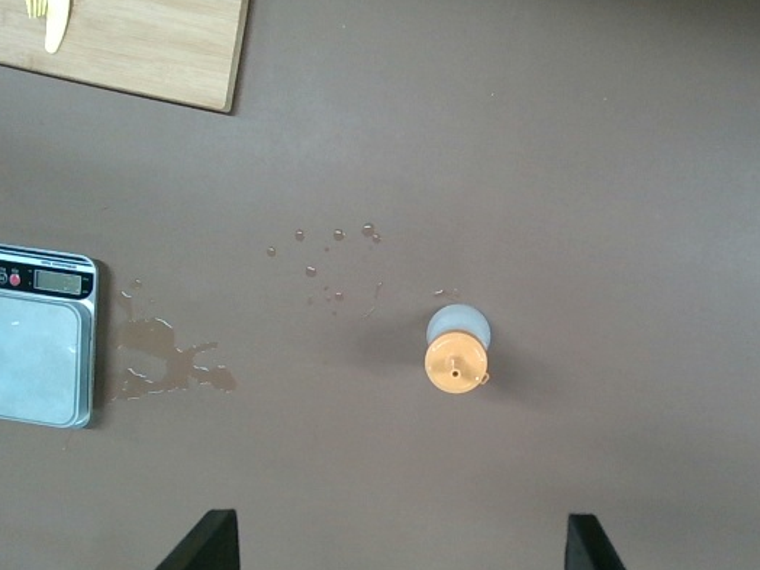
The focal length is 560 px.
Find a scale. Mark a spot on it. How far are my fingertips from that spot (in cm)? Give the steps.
Where the fingertips would meet: at (407, 527), depth ≈ 16.4 cm
Scale: at (36, 295), depth ≈ 62.9 cm
Forward = object depth - fingertip depth = 62.9 - 16.4 = 46.5 cm
Right of the fingertips ≈ -45.0 cm
Down from the fingertips ≈ -9.1 cm
Distance = √(forward² + right² + down²) = √(46.5² + (-45.0)² + (-9.1)²) = 65.3 cm
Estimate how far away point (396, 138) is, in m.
0.608
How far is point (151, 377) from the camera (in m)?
0.662
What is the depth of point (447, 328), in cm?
53.7
